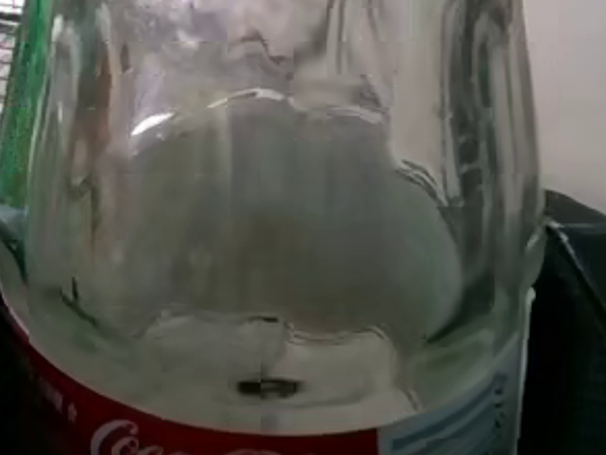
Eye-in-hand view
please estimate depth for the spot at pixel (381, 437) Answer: It's roughly 6.4 cm from the lens.
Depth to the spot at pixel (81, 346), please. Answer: That's 6.4 cm.
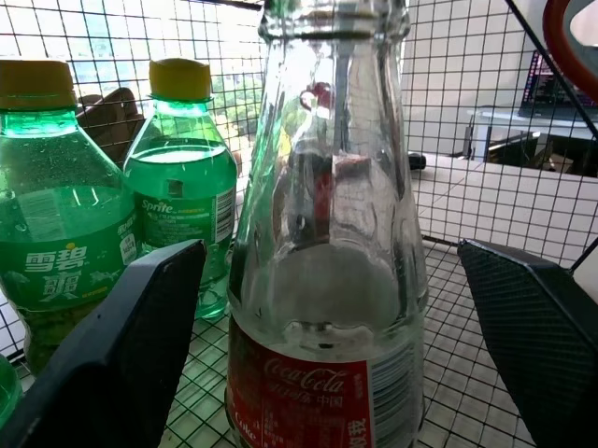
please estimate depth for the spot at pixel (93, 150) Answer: It's roughly 16.7 cm from the lens.
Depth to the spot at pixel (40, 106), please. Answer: That's 14.7 cm.
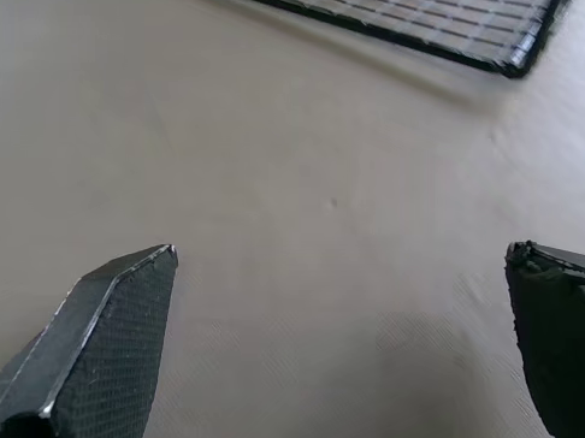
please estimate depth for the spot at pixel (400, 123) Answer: It's roughly 15.0 cm from the lens.
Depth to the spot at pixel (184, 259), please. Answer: That's 11.4 cm.
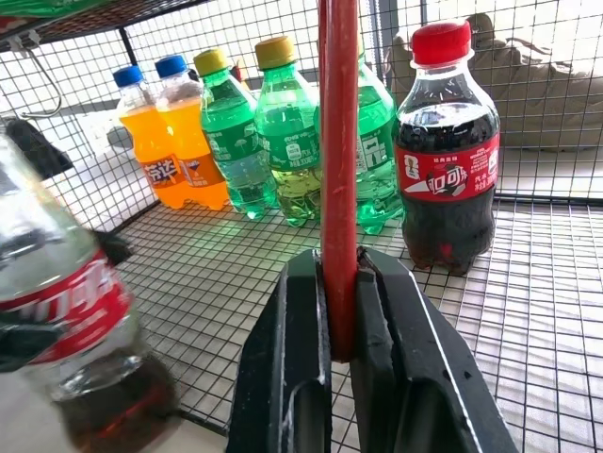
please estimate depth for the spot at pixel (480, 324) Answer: It's roughly 21.9 cm from the lens.
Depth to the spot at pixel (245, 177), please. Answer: That's 35.8 cm.
